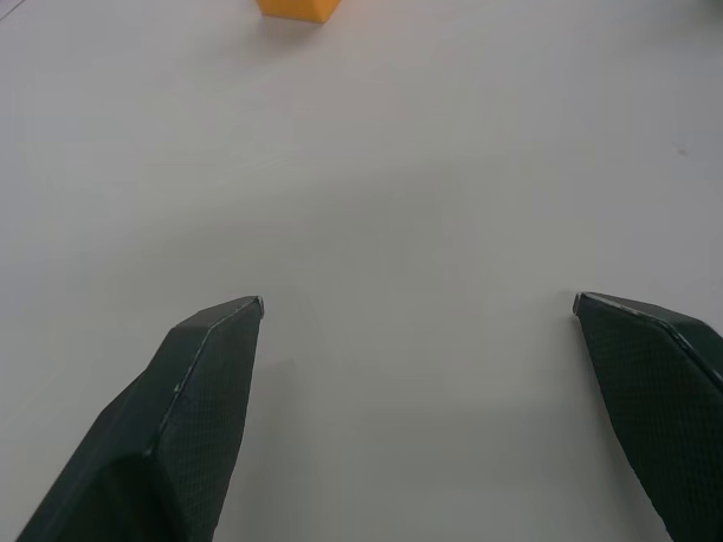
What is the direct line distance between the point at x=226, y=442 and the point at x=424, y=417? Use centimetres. Close to 4.0 centimeters.
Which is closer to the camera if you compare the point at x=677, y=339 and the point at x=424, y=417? Going with the point at x=677, y=339.
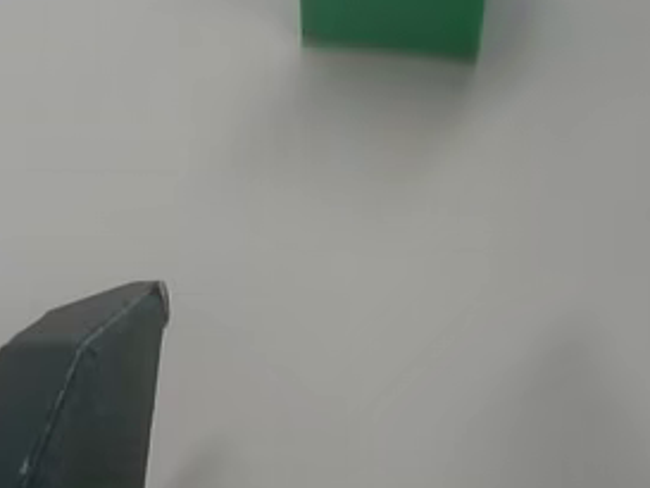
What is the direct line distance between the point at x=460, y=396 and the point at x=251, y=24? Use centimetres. Close to 8.3 centimeters.
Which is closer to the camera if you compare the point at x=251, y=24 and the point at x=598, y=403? Going with the point at x=598, y=403.
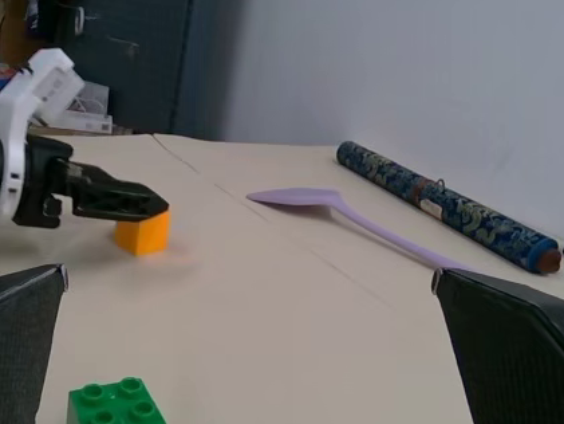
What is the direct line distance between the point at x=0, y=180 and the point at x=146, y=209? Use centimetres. Close to 10.5 centimeters.
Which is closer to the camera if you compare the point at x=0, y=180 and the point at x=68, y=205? Going with the point at x=0, y=180.
